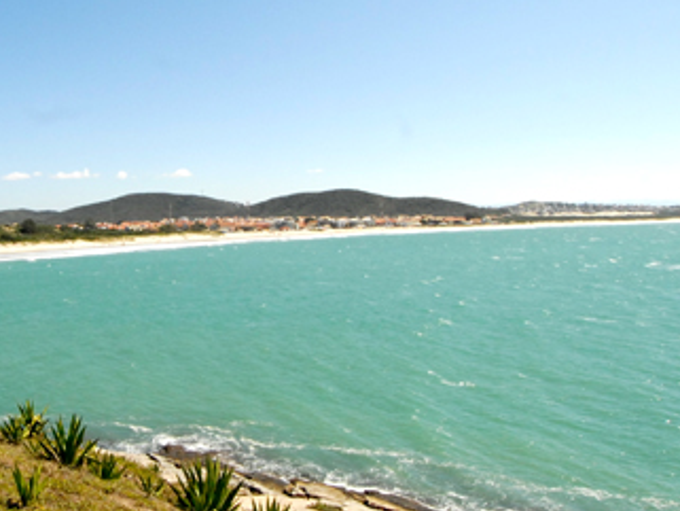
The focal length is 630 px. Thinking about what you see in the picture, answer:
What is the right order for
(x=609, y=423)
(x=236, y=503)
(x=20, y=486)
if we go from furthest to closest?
1. (x=609, y=423)
2. (x=236, y=503)
3. (x=20, y=486)

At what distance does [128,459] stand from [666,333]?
99.6ft

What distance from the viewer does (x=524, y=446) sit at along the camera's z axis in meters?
18.9

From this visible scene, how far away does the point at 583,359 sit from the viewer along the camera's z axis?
29803 mm

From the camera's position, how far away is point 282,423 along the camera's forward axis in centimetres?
1954

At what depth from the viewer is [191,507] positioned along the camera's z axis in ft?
31.7

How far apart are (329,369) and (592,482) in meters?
11.4

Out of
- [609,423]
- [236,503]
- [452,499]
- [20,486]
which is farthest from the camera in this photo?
[609,423]

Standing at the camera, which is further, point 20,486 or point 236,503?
point 236,503

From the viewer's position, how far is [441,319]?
40205mm

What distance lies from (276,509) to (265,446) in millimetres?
7427

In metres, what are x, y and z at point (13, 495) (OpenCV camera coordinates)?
(-4.76, 3.53, 8.22)

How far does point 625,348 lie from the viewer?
32.4m

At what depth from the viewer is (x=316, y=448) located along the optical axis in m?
17.7

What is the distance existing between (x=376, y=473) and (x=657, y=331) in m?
25.5

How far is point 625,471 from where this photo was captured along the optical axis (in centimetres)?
1766

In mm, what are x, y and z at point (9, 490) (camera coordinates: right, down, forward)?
(-4921, 3536, 8377)

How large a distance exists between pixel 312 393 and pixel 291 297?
2685cm

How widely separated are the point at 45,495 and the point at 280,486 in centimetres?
671

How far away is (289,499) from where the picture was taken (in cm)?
1344

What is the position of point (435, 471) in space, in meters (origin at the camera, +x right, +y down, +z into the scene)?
(2.16, 5.51, 16.74)

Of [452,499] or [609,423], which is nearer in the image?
[452,499]
